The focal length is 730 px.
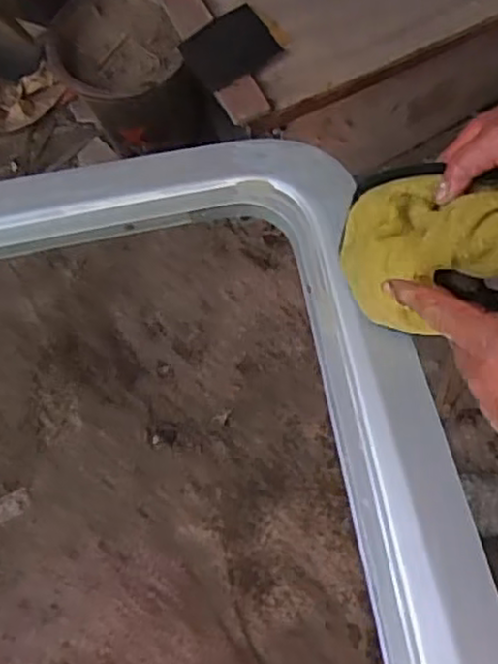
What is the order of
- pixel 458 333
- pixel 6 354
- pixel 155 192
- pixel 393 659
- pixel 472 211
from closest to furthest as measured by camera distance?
pixel 458 333 < pixel 472 211 < pixel 393 659 < pixel 155 192 < pixel 6 354

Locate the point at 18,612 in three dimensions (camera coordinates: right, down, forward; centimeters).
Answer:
(-36.9, 44.6, 125.9)

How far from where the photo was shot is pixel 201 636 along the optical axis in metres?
1.223

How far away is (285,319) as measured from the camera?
139.9cm

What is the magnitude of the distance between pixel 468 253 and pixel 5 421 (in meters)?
1.070

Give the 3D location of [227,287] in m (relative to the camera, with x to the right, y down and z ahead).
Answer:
(-0.042, -0.089, 1.433)

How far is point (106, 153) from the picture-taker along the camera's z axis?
60.76 inches

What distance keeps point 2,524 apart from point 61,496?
10.4 centimetres

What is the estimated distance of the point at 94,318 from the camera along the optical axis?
4.703 feet

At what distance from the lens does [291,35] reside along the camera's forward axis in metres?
1.088

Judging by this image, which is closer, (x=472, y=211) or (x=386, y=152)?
(x=472, y=211)

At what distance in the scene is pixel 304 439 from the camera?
4.313 ft

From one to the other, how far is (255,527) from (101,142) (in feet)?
2.776

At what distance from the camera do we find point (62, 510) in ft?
4.276

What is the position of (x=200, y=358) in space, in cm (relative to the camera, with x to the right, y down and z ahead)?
(-9.0, 4.6, 138.1)

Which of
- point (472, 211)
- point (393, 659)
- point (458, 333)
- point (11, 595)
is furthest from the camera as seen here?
point (11, 595)

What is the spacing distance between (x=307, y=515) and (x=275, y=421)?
0.168 m

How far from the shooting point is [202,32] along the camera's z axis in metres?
1.085

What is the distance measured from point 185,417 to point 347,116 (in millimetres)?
600

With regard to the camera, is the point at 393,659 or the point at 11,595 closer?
the point at 393,659

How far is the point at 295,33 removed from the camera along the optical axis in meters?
1.088

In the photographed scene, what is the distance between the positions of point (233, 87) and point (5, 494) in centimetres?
79.4

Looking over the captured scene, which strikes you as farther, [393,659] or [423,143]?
[423,143]
